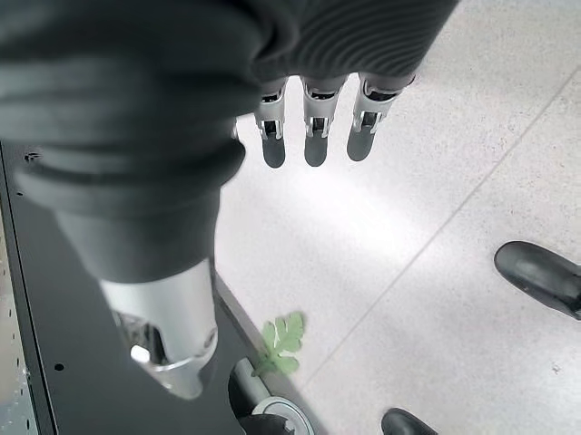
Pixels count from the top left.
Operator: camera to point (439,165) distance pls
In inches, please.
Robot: 21.7 in
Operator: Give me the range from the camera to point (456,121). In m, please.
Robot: 0.540 m
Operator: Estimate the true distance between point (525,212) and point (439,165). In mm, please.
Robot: 157 mm
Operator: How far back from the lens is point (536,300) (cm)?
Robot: 44.1 cm
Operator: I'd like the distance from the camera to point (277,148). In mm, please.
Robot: 186 mm
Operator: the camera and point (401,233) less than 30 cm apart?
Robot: No
